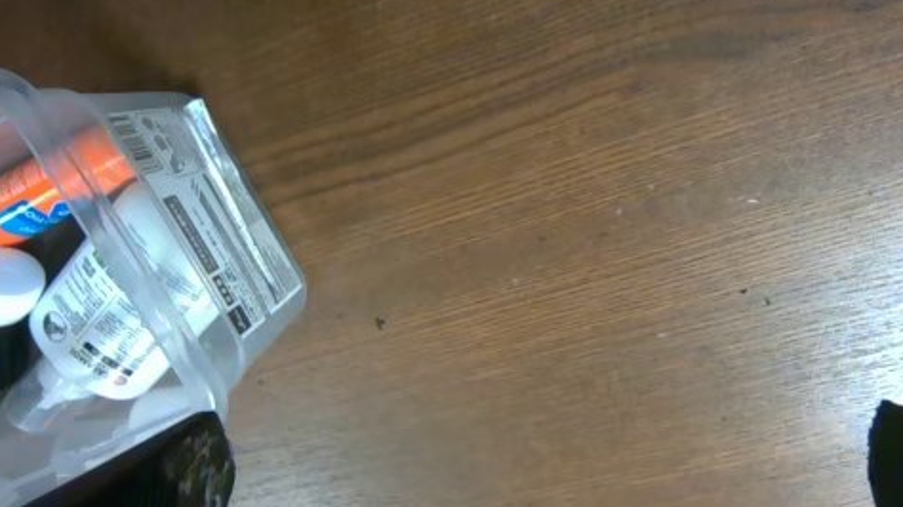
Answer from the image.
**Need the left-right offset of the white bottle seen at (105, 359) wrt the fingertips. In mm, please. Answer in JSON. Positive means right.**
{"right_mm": -187}

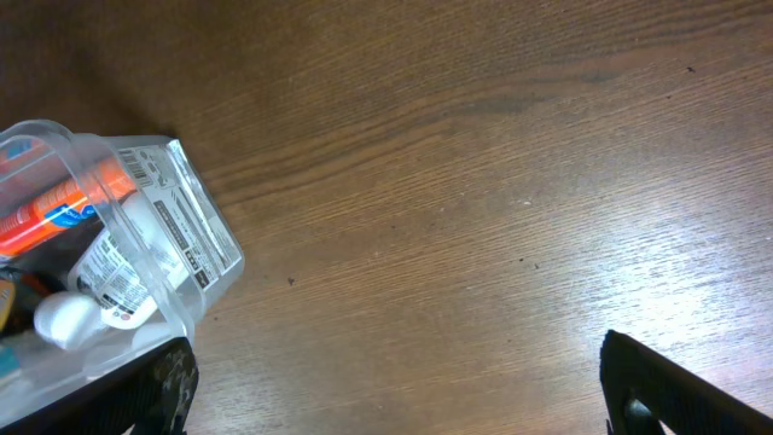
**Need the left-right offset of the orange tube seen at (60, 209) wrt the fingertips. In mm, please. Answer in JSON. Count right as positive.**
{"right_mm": -216}

